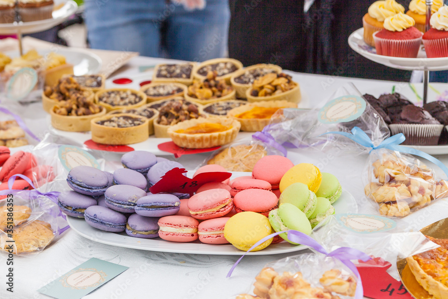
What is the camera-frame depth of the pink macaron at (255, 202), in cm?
97.5
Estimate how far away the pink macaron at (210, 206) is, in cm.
96.7
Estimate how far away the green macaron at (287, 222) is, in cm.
93.7
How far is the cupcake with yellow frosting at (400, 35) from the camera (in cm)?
117.7
